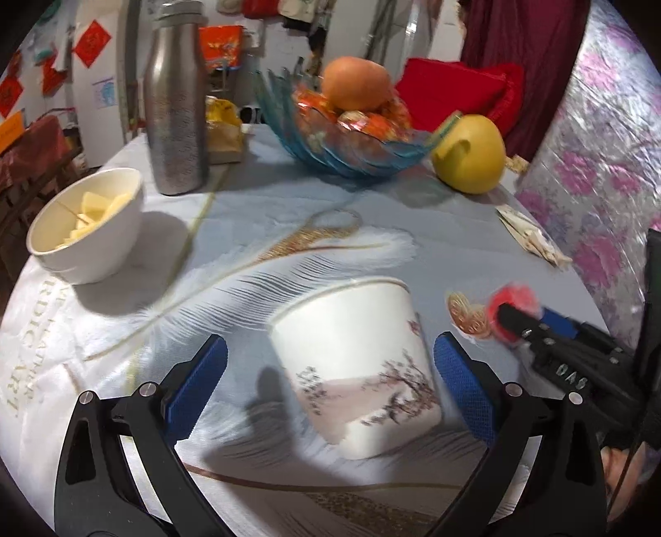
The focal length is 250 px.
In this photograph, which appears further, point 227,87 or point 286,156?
point 227,87

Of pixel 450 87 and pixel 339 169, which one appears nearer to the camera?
pixel 339 169

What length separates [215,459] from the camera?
9.2cm

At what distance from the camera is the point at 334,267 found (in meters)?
0.20

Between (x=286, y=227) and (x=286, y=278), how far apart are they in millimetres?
61

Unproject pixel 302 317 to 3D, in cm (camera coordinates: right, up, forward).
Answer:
(-1.4, -2.7, 12.3)

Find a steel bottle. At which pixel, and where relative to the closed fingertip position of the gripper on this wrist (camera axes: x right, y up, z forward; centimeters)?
[178, 103], offset (-14.6, 18.8, 4.5)

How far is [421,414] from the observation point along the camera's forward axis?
100 millimetres

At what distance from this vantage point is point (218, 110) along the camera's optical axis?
266 millimetres

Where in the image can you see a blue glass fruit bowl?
[343, 141]

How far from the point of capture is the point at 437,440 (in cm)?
11.7

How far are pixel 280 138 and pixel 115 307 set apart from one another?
246 mm

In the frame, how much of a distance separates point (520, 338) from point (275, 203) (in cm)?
25.4

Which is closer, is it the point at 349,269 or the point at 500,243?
the point at 349,269

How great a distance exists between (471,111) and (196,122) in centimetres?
73.2

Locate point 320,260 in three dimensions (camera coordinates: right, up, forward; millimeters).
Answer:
(-8, 2, 194)

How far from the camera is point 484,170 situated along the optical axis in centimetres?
30.7

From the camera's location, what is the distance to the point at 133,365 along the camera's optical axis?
0.11 meters

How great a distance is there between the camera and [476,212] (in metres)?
0.33

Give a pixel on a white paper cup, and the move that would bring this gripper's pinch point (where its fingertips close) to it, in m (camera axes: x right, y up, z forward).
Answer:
[351, 372], offset (0.010, -0.014, -0.023)

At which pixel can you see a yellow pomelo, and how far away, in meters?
[471, 153], 0.299 meters
